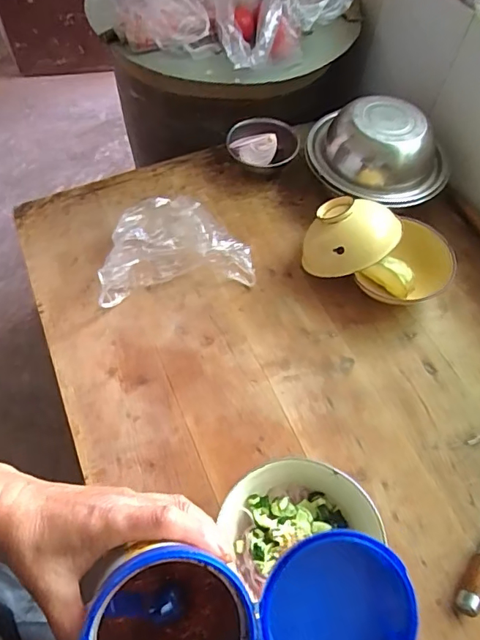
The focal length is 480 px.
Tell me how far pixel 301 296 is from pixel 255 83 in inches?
17.85

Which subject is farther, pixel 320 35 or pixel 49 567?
pixel 320 35

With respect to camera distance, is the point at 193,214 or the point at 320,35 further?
the point at 320,35

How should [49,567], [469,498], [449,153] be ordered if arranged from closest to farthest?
[49,567] → [469,498] → [449,153]

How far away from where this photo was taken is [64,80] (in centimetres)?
252.9

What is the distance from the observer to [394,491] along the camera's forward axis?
709mm

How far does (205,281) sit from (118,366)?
0.225 metres

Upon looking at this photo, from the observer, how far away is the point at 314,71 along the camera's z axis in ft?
3.483

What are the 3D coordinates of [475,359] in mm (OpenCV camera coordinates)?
(402, 69, 823)

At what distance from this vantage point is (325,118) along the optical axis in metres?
1.030

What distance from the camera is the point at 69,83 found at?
2.520 meters

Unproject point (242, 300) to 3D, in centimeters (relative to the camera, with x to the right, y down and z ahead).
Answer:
(0.5, -3.3, 87.5)

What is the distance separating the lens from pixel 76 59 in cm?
249.9

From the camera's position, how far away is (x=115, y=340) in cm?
82.3

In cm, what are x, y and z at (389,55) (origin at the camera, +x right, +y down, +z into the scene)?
(31.1, -54.7, 103.8)

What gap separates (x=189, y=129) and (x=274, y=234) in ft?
1.287

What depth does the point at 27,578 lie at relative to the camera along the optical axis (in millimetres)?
313

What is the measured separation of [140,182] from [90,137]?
1.390m

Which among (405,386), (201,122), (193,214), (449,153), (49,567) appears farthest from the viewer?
(201,122)

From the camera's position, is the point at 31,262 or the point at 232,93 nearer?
the point at 31,262

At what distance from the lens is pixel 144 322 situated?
84.2 centimetres

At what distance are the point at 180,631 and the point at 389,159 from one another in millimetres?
842

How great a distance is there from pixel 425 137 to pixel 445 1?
26.8 cm
